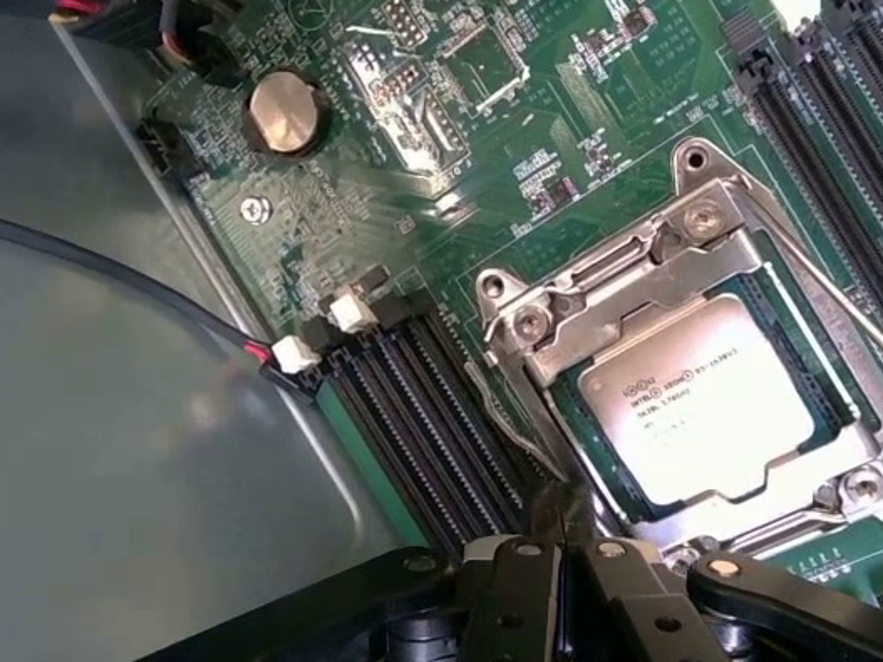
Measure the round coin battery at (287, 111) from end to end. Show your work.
Real span: about 2.0 cm
Opposite edges: (266, 74), (306, 144)
Span in pixels = sqrt((306 - 266)^2 + (144 - 74)^2) = 81 px
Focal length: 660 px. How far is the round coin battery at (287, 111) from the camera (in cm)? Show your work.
Distance from the camera = focal length * real span / span in pixels = 660 * 2.0 / 81 = 16.3 cm
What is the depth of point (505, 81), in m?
0.16
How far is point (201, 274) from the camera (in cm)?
17.8
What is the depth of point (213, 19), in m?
0.17
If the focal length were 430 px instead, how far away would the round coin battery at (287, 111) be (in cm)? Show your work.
Distance from the camera = focal length * real span / span in pixels = 430 * 2.0 / 81 = 10.6 cm
